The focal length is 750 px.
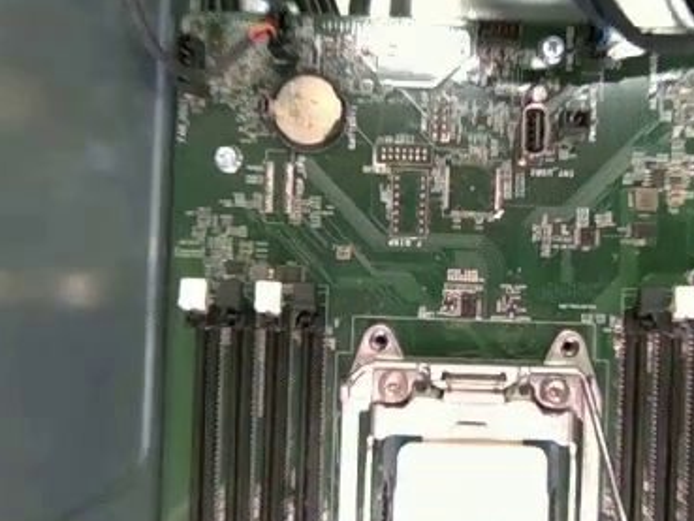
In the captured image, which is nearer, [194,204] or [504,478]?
[504,478]

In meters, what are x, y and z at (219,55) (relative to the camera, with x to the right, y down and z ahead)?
(-0.037, -0.061, 0.228)

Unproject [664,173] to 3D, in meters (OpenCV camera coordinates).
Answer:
(0.093, -0.026, 0.211)

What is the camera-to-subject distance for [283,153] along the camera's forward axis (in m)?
0.225

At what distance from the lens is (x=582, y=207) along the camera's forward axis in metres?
0.214

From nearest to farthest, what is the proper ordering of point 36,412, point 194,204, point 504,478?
point 36,412 → point 504,478 → point 194,204

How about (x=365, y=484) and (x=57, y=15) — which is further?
(x=365, y=484)

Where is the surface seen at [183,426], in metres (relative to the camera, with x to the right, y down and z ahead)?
(-0.047, 0.048, 0.224)

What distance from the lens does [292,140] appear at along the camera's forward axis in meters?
0.221

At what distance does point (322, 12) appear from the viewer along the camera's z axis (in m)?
0.237

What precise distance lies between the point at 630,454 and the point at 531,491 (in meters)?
0.032

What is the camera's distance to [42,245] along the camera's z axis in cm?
16.4

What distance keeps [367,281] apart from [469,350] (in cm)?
3.6

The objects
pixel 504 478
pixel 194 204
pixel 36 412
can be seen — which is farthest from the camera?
pixel 194 204

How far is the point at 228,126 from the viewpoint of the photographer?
0.747 feet

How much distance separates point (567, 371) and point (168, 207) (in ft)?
0.412

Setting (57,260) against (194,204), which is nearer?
(57,260)

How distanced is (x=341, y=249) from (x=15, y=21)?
0.102 m

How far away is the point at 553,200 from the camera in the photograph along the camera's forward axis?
215 millimetres

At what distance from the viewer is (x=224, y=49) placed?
22.8 centimetres

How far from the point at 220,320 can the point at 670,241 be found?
132 mm

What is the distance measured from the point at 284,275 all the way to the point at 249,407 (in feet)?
0.129

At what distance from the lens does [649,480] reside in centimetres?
20.6
